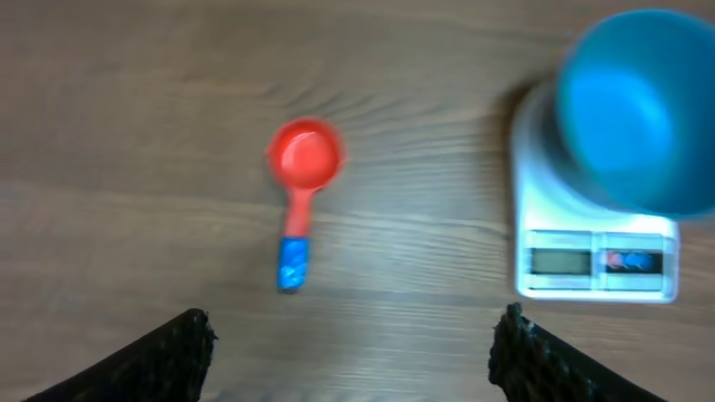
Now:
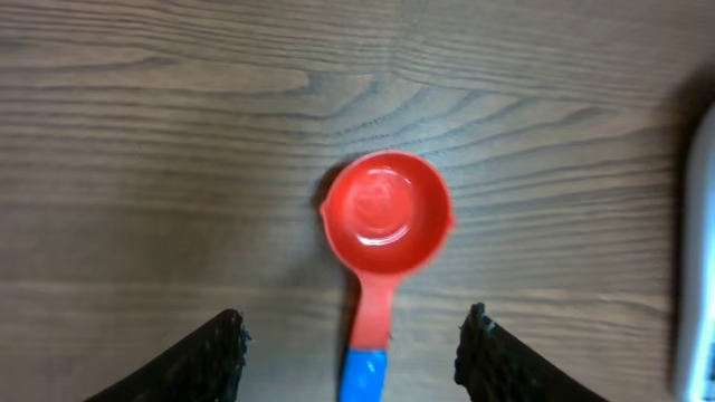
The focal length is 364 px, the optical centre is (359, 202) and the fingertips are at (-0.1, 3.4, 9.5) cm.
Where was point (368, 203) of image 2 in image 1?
[298, 152]
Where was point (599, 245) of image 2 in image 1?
[455, 188]
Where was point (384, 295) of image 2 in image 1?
[305, 201]
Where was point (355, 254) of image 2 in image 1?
[289, 177]
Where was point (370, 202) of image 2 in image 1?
[299, 151]
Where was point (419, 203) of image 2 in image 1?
[328, 151]
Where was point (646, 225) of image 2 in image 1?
[485, 176]
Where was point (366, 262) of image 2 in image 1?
[295, 182]
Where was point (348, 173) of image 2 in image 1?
[284, 132]
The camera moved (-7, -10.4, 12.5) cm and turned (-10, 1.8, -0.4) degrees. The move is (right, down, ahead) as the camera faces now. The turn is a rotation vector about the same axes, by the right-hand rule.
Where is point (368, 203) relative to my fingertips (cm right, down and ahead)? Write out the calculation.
Match in image 1: (298, 152)
Lens distortion: small
Corrected for the turn = (298, 152) rotated by (10, -1.8, 0.4) degrees = (284, 84)
Shift in y = 84 − 203 = -119 px
Pixels from centre = 84 − 202 = -118 px
Depth = (focal length × move down − pixels from centre × move ahead) ÷ shift = (364 × (-10.4) − (-118) × 12.5) ÷ (-119) = (-3785.6 − (-1475)) ÷ (-119) = -2310.6 ÷ (-119) = 19.4 cm
Right of the camera = (x − centre x) × depth ÷ focal length = (368 − 359) × 19.4 ÷ 364 = 0.5 cm
Down from the camera = (y − centre y) × depth ÷ focal length = (203 − 202) × 19.4 ÷ 364 = 0.1 cm
From the fingertips = (right, down, depth) − fingertips = (0.5, 0.1, 19.4) − (-0.1, 3.4, 9.5) = (0.6, -3.3, 9.9) cm
Between the fingers? no
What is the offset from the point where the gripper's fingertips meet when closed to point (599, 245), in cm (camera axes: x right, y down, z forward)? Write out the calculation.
Match in image 1: (455, 188)
Lens distortion: small
Corrected for the turn = (455, 188) rotated by (10, -1.8, 0.4) degrees = (445, 124)
Shift in x = 445 − 599 = -154 px
Pixels from centre = 445 − 359 = 86 px
Depth = (focal length × move right − pixels from centre × move ahead) ÷ shift = (364 × (-7) − 86 × 12.5) ÷ (-154) = (-2548 − 1075) ÷ (-154) = -3623 ÷ (-154) = 23.5 cm
Right of the camera ≈ 15.7 cm
Down from the camera ≈ 2.8 cm
From the fingertips = (right, down, depth) − fingertips = (15.7, 2.8, 23.5) − (-0.1, 3.4, 9.5) = (15.8, -0.6, 14.0) cm
Between the fingers? no
